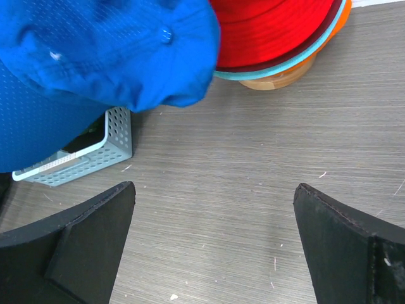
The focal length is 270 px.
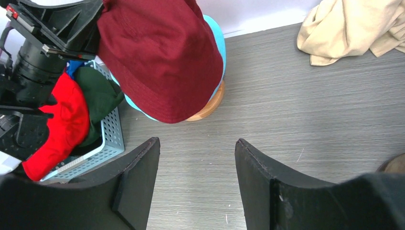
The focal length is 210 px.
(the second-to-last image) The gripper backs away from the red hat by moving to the left.
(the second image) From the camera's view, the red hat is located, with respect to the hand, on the left.
